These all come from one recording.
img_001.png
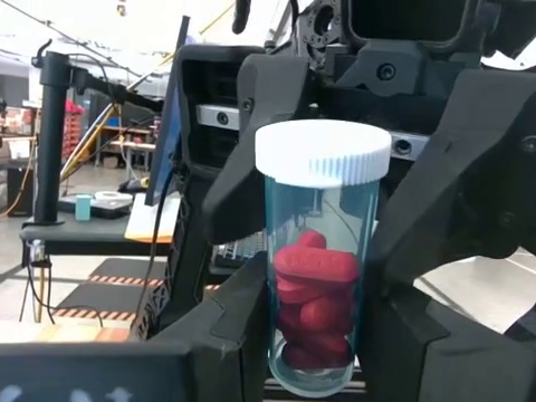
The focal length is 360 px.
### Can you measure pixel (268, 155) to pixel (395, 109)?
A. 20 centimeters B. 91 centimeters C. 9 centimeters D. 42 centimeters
C. 9 centimeters

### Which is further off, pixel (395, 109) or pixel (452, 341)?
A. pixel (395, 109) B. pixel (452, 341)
A. pixel (395, 109)

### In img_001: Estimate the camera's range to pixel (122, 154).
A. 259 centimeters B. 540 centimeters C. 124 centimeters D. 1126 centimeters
B. 540 centimeters

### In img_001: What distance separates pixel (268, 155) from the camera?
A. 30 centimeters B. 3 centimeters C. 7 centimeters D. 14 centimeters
C. 7 centimeters

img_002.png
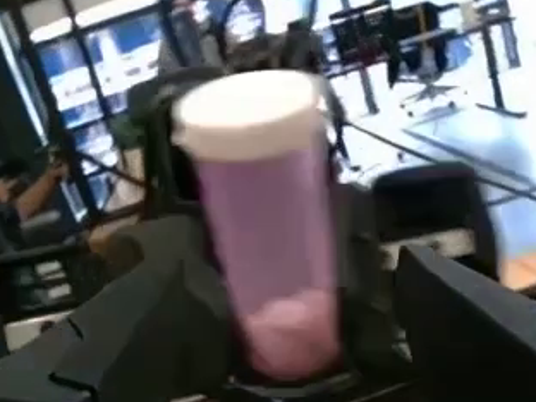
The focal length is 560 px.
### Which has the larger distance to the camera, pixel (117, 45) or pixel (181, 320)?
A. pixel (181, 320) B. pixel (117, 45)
B. pixel (117, 45)

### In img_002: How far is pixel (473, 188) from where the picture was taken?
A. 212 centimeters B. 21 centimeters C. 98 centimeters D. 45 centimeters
B. 21 centimeters

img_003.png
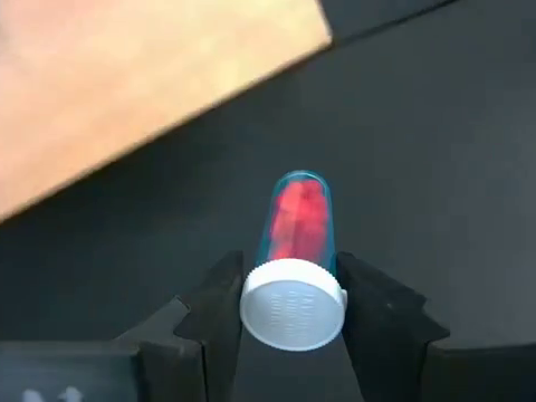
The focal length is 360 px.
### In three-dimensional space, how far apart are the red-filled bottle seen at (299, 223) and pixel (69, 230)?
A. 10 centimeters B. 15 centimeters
B. 15 centimeters

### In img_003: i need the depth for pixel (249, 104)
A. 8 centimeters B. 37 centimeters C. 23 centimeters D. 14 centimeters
C. 23 centimeters

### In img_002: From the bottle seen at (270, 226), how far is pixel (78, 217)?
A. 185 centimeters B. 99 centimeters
A. 185 centimeters

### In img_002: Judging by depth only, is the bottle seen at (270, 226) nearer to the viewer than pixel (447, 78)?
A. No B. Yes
B. Yes

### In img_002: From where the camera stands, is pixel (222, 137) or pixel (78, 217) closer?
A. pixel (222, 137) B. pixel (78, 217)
A. pixel (222, 137)

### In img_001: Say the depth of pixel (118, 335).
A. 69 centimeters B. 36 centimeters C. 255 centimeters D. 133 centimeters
A. 69 centimeters

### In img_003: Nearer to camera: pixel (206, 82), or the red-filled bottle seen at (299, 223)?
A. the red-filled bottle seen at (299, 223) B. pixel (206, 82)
A. the red-filled bottle seen at (299, 223)

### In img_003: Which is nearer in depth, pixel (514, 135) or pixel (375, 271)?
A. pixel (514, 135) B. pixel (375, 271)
B. pixel (375, 271)

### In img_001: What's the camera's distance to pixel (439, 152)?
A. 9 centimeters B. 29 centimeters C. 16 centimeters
A. 9 centimeters

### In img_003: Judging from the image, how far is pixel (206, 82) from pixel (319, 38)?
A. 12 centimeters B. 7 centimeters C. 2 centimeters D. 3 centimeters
B. 7 centimeters

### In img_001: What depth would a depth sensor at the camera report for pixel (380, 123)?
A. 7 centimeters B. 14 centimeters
B. 14 centimeters

